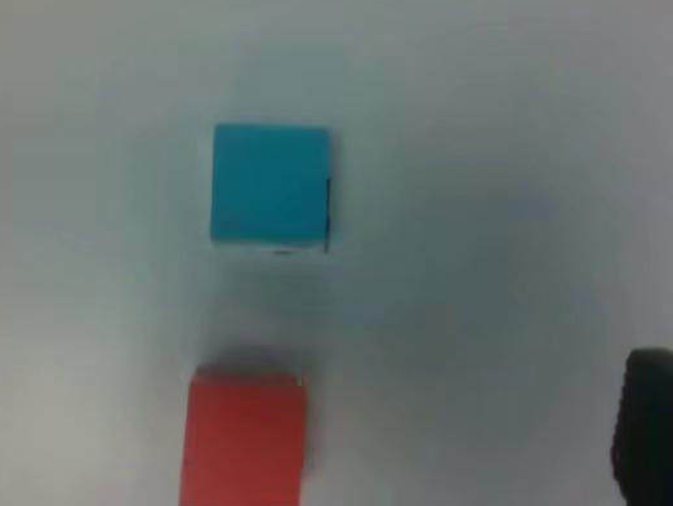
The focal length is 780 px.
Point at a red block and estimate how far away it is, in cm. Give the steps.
Location: (244, 418)
Edges: (185, 439), (304, 443)
Apparent size = sqrt((304 - 185)**2 + (443 - 439)**2) = 119 px
Physical size ~ 4.0 cm
Depth = focal length * physical size / apparent size = 780 * 4.0 / 119 = 26.2 cm
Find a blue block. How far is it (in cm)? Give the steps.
Location: (270, 186)
Edges: (268, 243), (274, 125)
Apparent size = sqrt((274 - 268)**2 + (243 - 125)**2) = 118 px
Physical size ~ 4.3 cm
Depth = focal length * physical size / apparent size = 780 * 4.3 / 118 = 28.4 cm
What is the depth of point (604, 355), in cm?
31.1
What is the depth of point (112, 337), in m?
0.303
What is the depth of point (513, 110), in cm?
32.7
